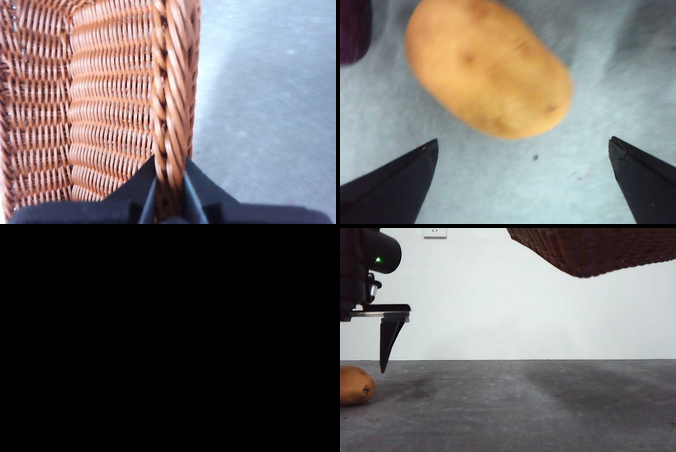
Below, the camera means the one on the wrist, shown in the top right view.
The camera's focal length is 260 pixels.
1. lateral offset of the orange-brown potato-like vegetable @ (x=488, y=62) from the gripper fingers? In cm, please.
Left 1.7 cm
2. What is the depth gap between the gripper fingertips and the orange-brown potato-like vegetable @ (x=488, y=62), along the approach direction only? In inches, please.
Approximately 0.2 in
